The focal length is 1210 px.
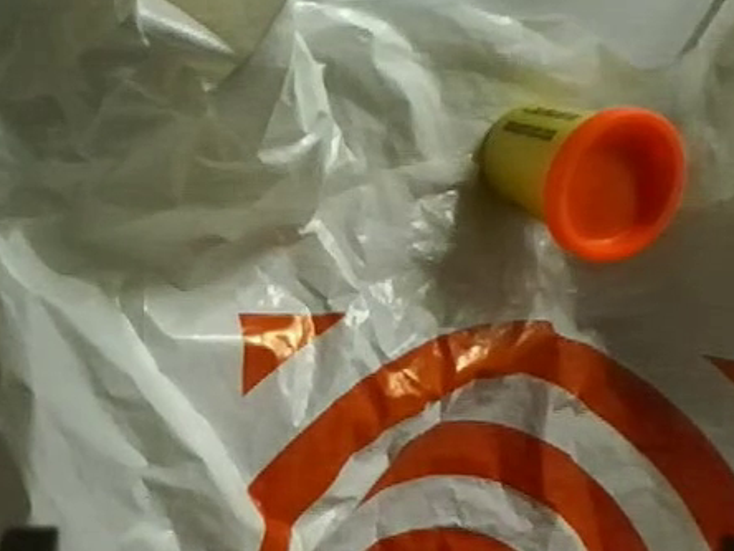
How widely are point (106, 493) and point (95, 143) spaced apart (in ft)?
0.32

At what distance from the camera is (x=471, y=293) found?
45.8 cm

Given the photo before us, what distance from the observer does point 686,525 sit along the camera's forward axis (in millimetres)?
503

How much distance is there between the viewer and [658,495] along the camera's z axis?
0.50 meters

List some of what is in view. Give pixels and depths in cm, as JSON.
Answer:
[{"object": "orange lid", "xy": [617, 184], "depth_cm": 43.6}]

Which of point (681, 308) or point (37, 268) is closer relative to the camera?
point (37, 268)

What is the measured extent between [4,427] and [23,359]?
0.02m

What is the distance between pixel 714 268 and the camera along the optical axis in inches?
19.51

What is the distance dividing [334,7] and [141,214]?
113mm

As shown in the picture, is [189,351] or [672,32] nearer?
[189,351]

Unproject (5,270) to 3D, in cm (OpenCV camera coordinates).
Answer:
(-9.6, -0.2, 31.6)

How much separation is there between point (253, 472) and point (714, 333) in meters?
0.20

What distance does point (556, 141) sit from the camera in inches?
16.61

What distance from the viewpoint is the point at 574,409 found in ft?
1.61

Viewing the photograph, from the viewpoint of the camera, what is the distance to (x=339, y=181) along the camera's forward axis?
1.389 feet

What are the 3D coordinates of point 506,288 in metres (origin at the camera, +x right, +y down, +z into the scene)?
(0.050, 0.006, 0.467)

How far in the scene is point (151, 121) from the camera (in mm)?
330

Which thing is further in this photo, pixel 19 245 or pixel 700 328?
pixel 700 328
